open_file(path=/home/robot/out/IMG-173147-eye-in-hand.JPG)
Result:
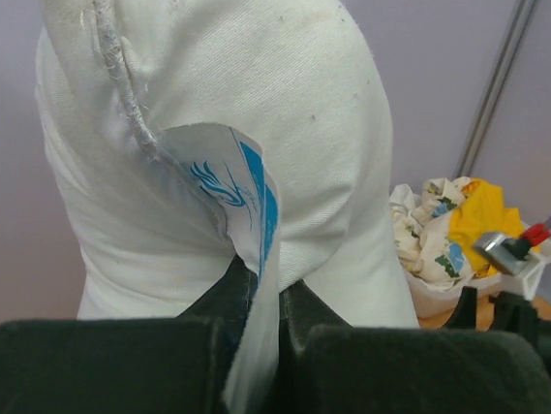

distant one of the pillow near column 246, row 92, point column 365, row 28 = Point column 365, row 28.
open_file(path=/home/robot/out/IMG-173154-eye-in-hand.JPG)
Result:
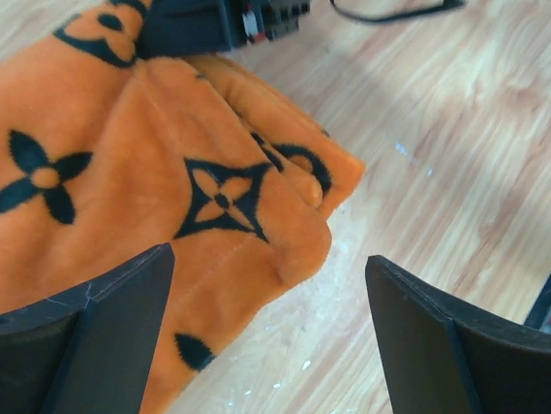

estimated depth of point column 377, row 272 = 0.13 meters.
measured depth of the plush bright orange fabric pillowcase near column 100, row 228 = 0.20 meters.
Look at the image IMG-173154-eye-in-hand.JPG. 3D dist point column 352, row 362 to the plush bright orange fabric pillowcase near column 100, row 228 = 0.20 meters.
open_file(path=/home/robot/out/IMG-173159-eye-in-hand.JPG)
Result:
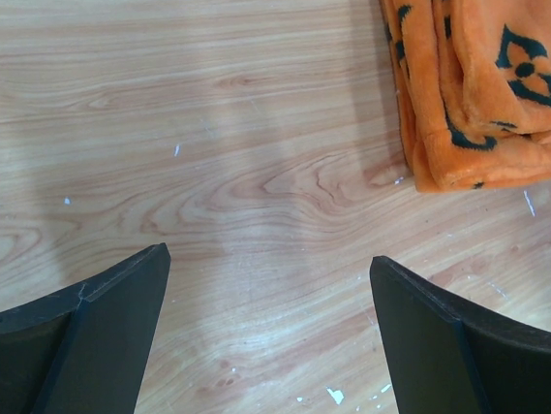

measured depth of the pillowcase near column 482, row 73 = 0.23 meters.
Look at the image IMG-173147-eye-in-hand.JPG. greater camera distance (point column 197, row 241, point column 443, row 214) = Point column 443, row 214.
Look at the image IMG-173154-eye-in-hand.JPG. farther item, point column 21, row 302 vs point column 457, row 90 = Point column 457, row 90.
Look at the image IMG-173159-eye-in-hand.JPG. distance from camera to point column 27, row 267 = 0.18 meters.
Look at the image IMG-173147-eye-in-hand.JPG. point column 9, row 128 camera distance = 0.47 meters.
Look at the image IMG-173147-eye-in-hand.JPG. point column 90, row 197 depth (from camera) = 0.13 meters.
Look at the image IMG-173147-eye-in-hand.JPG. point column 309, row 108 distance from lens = 0.11 meters.
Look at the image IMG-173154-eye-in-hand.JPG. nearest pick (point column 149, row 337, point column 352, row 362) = Point column 149, row 337.
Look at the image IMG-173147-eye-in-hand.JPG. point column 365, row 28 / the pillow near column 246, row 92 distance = 0.60 meters.
